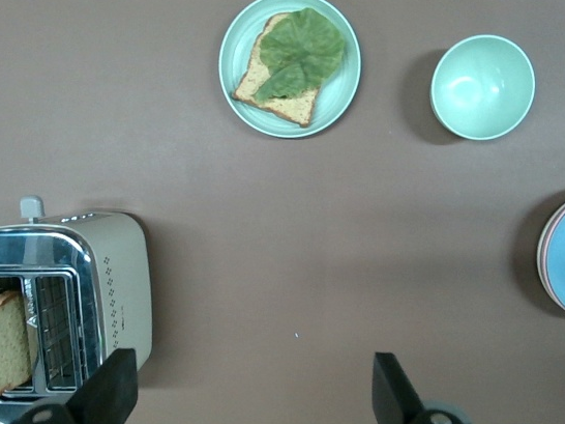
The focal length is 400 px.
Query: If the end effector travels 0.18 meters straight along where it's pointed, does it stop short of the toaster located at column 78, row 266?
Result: Yes.
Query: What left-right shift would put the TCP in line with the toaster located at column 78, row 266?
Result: Left 21.9 centimeters.
